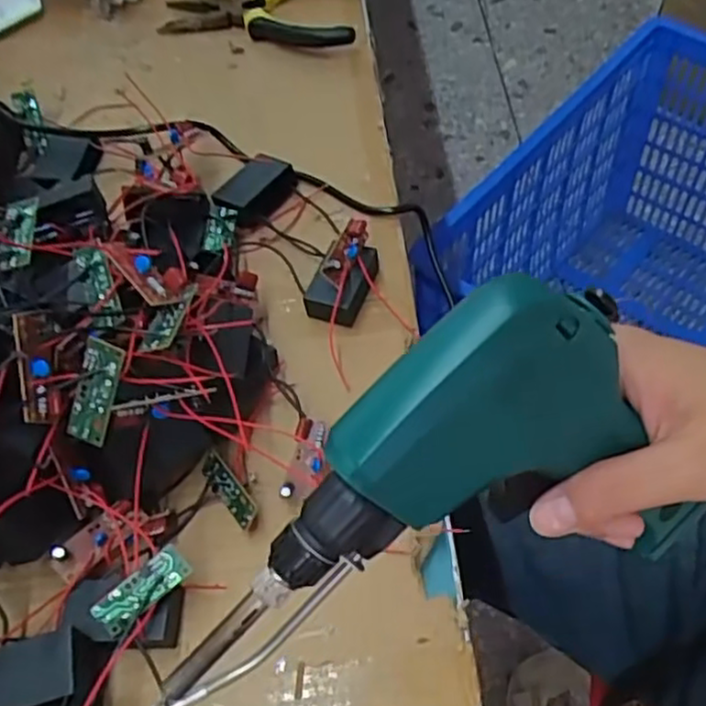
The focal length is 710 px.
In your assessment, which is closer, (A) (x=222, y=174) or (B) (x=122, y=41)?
(A) (x=222, y=174)

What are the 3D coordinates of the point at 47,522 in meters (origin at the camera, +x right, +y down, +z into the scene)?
(-0.140, 0.079, 0.339)

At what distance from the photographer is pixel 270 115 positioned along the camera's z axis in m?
0.58

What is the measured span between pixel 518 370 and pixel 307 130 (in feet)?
1.37

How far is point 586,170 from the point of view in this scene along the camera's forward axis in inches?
49.46

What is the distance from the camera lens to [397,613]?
32.3cm

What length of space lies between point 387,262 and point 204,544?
0.661ft

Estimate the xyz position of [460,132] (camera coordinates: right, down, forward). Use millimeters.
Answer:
(245, -489, 1631)

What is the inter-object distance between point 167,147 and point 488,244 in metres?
0.69

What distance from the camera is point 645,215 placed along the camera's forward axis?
1.41 meters

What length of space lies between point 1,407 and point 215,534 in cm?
11.3

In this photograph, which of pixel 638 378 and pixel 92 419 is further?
pixel 92 419

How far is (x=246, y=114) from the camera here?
1.924 ft

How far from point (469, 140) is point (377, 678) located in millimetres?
1467

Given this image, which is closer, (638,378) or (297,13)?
(638,378)

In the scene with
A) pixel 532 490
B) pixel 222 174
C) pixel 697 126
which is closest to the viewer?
pixel 532 490

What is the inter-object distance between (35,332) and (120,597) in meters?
0.12

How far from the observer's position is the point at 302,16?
24.40 inches

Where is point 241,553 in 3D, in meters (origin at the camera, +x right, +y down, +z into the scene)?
(-0.055, 0.099, 0.351)

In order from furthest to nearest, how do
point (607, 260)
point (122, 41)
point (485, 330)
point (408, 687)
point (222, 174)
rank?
point (607, 260) → point (122, 41) → point (222, 174) → point (408, 687) → point (485, 330)

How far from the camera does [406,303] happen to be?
0.44 meters

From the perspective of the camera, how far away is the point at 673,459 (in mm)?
235

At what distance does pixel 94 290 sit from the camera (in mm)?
354
